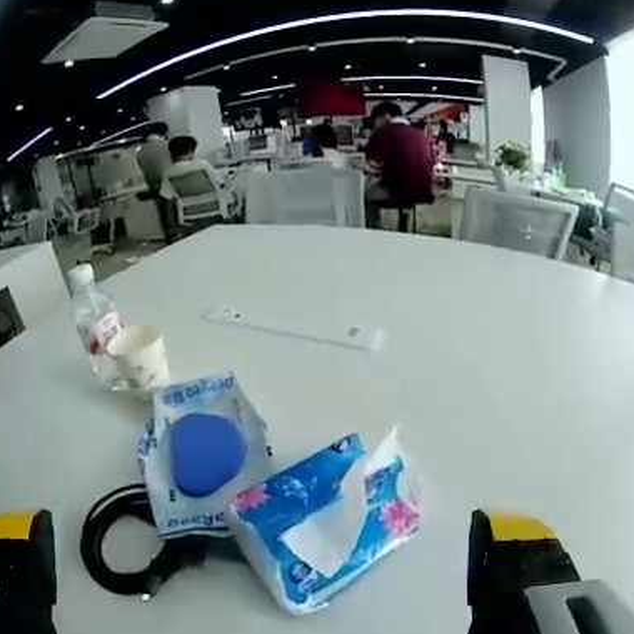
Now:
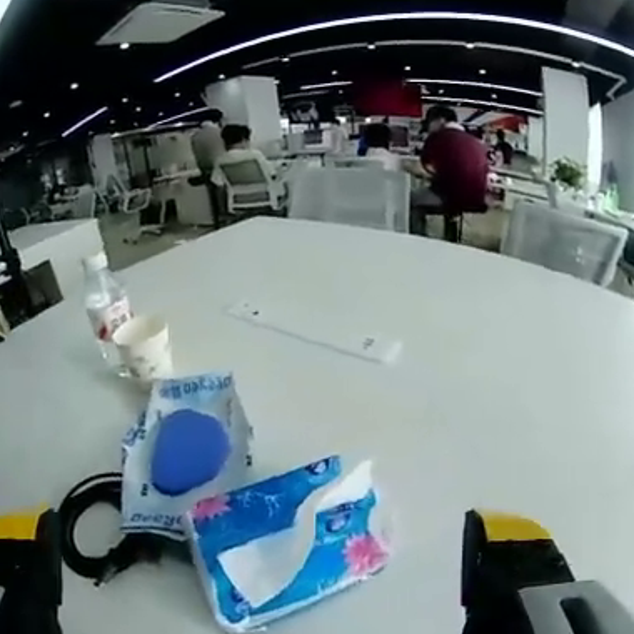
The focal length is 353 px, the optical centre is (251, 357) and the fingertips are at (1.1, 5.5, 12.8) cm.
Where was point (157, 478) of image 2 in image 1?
[182, 482]
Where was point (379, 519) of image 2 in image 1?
[407, 483]
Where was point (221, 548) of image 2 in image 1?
[279, 530]
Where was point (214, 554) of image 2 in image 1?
[275, 537]
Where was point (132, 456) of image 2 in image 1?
[150, 465]
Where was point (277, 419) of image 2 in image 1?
[284, 412]
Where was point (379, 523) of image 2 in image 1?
[407, 486]
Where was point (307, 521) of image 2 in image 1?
[355, 489]
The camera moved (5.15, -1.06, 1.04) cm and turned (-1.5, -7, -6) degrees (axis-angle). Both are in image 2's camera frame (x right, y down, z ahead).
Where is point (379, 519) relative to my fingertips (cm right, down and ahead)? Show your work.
Same point in image 1: (407, 483)
Lens distortion: noticeable, but triangulation still works here
With the camera's turn undone = (407, 483) rotated by (1.5, 7, 6) degrees = (445, 499)
Shift in x = 445 − 379 = 66 px
Pixels from centre = 445 − 251 = 194 px
Depth = (focal length × move right − pixels from centre × move ahead) / shift = (353 × 5.15 − 194 × 1.04) / 66 = (1817.95 − 201.76) / 66 = 1616.19 / 66 = 24.5 cm
Right of the camera ≈ 10.1 cm
Down from the camera ≈ 12.8 cm
From the fingertips = (right, down, depth) − fingertips = (10.1, 12.8, 24.5) − (1.1, 5.5, 12.8) = (9.0, 7.3, 11.7) cm
Would the fingertips close on that exact spot? no
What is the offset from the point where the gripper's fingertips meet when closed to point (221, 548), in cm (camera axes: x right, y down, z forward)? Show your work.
Same point in image 1: (279, 530)
Lens distortion: noticeable, but triangulation still works here
With the camera's turn undone = (279, 530) rotated by (1.5, 7, 6) degrees = (304, 525)
Shift in x = 304 − 221 = 83 px
Pixels from centre = 304 − 251 = 53 px
Depth = (focal length × move right − pixels from centre × move ahead) / shift = (353 × 5.15 − 53 × 1.04) / 83 = (1817.95 − 55.12) / 83 = 1762.83 / 83 = 21.2 cm
Right of the camera ≈ -2.0 cm
Down from the camera ≈ 12.8 cm
From the fingertips = (right, down, depth) − fingertips = (-2.0, 12.8, 21.2) − (1.1, 5.5, 12.8) = (-3.1, 7.3, 8.4) cm
Would the fingertips close on that exact spot? no
